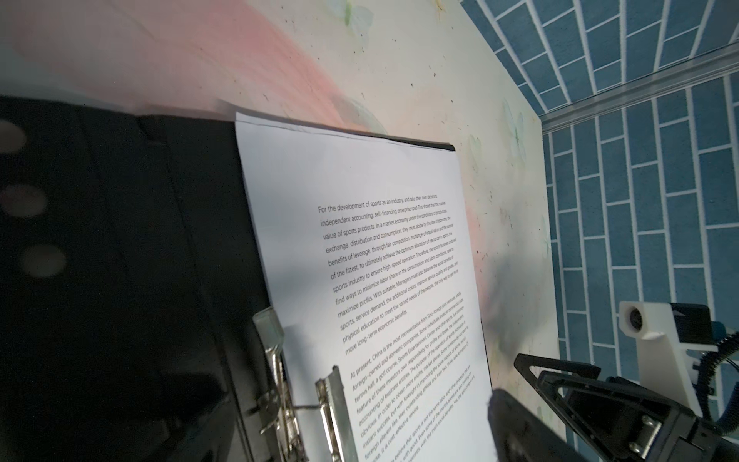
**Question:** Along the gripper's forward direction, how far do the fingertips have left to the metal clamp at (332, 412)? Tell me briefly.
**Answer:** About 0.9 in along the axis.

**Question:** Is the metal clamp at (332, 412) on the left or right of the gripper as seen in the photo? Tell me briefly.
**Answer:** Should be left.

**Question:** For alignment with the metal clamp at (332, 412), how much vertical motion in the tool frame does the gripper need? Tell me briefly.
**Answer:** 1.6 in down relative to the gripper axis.

